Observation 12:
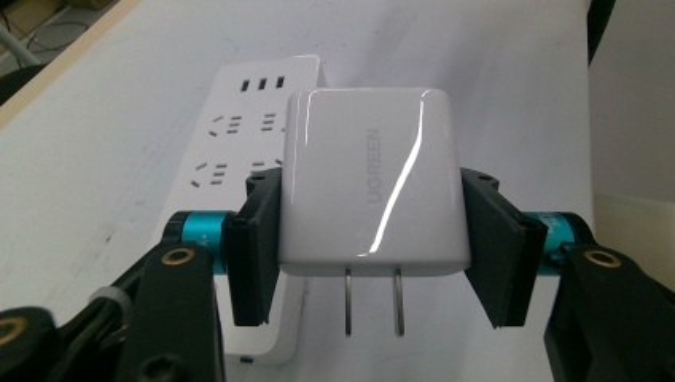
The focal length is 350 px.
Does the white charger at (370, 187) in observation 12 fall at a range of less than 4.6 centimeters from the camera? Nope.
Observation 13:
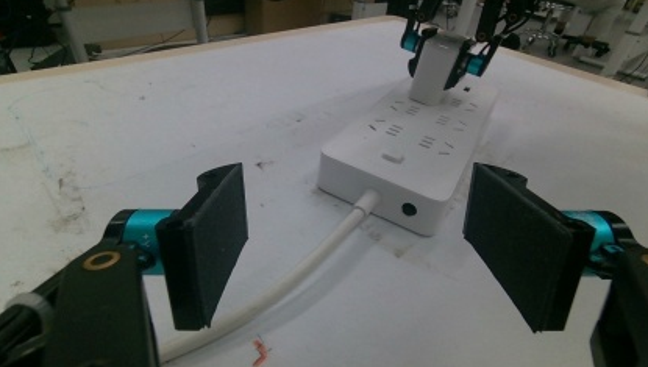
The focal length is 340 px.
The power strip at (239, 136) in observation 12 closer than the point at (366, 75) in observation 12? Yep.
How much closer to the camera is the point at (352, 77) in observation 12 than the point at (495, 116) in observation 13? 6.4 centimeters.
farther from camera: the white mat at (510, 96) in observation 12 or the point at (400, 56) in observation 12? The point at (400, 56) in observation 12.
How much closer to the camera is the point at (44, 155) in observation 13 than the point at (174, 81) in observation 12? 9.5 centimeters.
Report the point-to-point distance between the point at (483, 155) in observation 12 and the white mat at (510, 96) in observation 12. 5.9 centimeters.
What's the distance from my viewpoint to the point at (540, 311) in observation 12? 17.0 centimeters.
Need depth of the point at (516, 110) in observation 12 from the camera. 24.1 centimeters.
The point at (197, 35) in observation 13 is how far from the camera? 180.0 centimeters.
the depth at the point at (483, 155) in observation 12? 22.6 centimeters.
